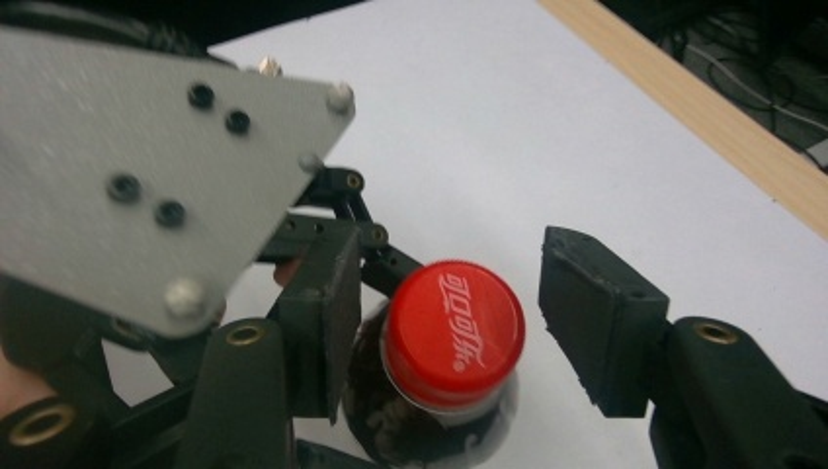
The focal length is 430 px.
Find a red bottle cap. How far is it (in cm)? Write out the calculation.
Pixel: (455, 333)
Opposite edges: (386, 326), (522, 345)
Size in pixels = √((522 - 386)² + (345 - 326)²) = 137 px
Real size ≈ 2.4 cm
Depth = focal length · real size / size in pixels = 430 · 2.4 / 137 = 7.5 cm
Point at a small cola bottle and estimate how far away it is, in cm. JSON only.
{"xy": [430, 397], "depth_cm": 9.4}
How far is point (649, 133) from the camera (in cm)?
38.2
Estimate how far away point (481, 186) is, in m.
0.34
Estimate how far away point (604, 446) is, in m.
0.25
